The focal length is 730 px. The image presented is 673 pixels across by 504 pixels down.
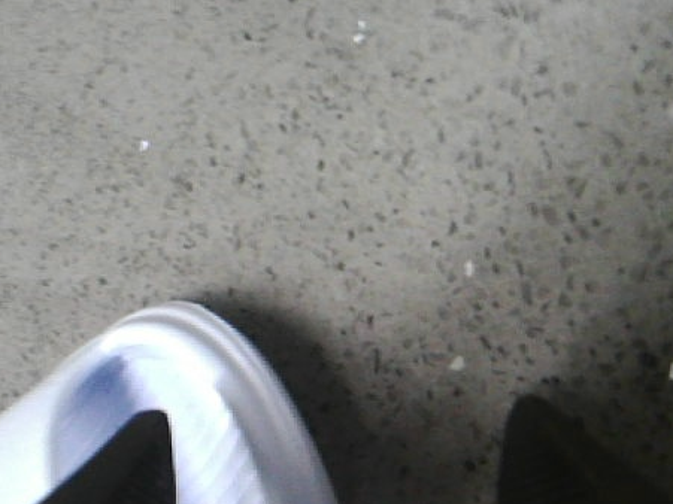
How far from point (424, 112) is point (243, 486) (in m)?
0.084

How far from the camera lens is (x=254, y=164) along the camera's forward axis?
0.604 ft

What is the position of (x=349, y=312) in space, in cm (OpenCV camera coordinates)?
(0.3, 1.3, 15.8)

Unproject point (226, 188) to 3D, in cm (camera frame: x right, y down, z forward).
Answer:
(-2.9, -1.6, 19.0)

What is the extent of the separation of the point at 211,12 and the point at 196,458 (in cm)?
12.1

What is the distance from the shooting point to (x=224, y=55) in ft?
0.649

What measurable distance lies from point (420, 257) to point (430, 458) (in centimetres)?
4.0

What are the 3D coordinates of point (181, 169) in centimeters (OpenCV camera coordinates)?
(-4.3, -2.3, 20.3)

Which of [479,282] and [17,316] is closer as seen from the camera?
[479,282]

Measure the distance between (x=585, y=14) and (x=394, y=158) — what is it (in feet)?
0.152

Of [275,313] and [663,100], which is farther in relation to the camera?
[275,313]

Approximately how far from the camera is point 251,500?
141 millimetres

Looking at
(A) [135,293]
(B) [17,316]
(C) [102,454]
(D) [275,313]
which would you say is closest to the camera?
(C) [102,454]

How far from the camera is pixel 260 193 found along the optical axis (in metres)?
0.182

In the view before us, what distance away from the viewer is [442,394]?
14.1 cm

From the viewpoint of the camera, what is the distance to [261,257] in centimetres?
17.8

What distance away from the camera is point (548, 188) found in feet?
0.438

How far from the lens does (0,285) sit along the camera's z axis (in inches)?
10.16

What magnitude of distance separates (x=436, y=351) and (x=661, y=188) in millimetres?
51

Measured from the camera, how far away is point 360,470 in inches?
5.94

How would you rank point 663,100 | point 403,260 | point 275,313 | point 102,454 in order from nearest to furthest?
point 102,454 → point 663,100 → point 403,260 → point 275,313

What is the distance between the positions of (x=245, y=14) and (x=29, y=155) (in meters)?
0.108

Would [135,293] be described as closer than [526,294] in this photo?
No
